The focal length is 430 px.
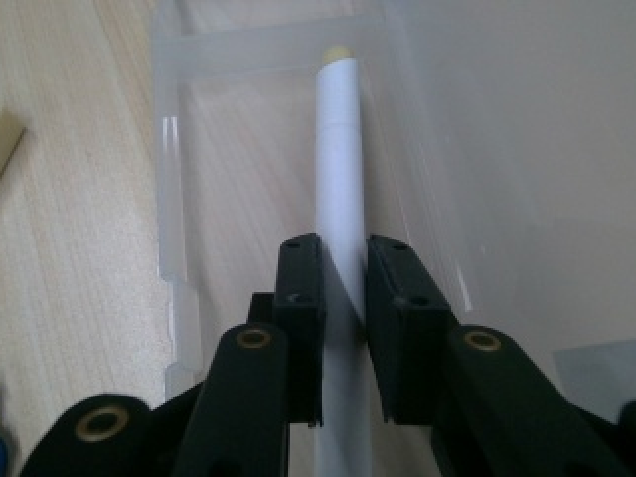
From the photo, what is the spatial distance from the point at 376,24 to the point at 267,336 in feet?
0.437

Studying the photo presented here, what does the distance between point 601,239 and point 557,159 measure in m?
0.028

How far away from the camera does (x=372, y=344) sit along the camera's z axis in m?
0.085

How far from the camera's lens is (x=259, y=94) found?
14.7 centimetres

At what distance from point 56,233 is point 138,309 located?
0.119ft

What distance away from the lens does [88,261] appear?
127mm

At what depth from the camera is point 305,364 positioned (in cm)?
7.2

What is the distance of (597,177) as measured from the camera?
0.141 m

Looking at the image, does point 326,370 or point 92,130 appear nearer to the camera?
point 326,370

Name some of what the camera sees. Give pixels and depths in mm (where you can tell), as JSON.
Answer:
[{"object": "white pen", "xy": [336, 167], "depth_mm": 98}, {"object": "open clear plastic case", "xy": [179, 199]}]

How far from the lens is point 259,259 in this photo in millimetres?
129

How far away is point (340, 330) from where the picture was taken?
0.290ft

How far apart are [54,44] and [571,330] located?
19.5cm

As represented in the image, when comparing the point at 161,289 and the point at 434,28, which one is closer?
the point at 161,289

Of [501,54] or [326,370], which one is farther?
[501,54]

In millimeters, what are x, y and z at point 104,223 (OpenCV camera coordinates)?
(-66, -5, 130)

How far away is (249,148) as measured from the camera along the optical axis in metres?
0.140

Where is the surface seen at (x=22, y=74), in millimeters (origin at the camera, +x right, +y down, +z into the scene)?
(-104, -58, 146)
